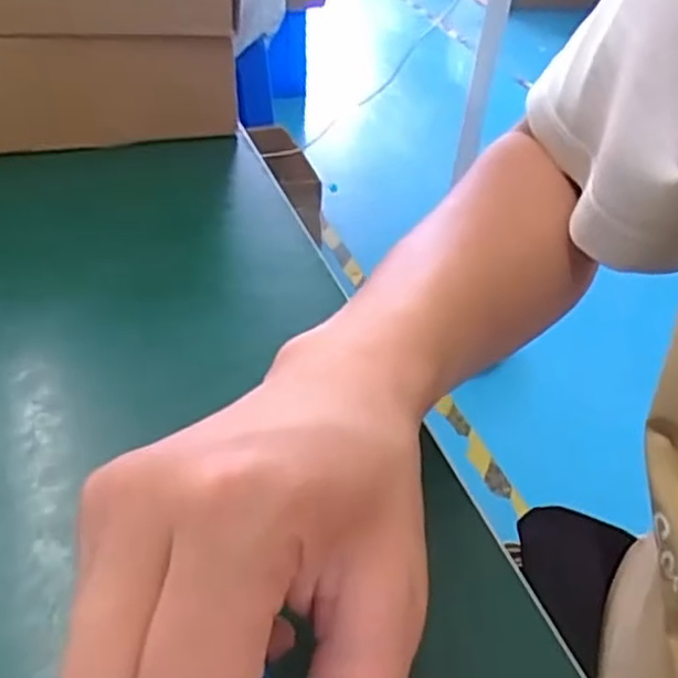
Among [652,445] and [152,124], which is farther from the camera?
[152,124]

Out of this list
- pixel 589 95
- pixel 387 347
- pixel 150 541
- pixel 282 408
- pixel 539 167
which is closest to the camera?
pixel 150 541

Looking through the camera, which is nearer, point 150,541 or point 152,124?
point 150,541

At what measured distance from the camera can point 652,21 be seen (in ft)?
0.876

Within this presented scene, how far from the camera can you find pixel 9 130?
495mm

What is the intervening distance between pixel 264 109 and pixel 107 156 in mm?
1447

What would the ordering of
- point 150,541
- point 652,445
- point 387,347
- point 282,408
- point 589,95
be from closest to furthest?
1. point 150,541
2. point 282,408
3. point 387,347
4. point 652,445
5. point 589,95

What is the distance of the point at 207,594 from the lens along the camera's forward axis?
0.143m

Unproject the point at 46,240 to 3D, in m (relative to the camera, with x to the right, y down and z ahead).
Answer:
(-0.170, -0.057, 0.472)

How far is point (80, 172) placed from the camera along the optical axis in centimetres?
51.4

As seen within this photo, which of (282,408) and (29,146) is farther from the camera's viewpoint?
(29,146)

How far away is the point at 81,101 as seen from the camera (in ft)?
1.639

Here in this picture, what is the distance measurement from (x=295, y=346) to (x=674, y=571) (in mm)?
151

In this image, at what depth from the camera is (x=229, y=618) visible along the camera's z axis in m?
0.143

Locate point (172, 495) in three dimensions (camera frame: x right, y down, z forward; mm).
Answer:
(-33, 32, 156)

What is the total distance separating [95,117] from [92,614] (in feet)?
1.371

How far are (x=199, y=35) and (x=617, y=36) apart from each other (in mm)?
295

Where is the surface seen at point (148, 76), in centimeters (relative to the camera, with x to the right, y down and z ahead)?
(-11.8, -16.4, 50.3)

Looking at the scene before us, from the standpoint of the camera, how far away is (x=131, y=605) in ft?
0.489

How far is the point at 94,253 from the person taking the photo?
18.73 inches

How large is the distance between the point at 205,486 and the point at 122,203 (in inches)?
15.38

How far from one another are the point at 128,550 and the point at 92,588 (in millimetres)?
12

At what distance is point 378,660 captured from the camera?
0.546 ft
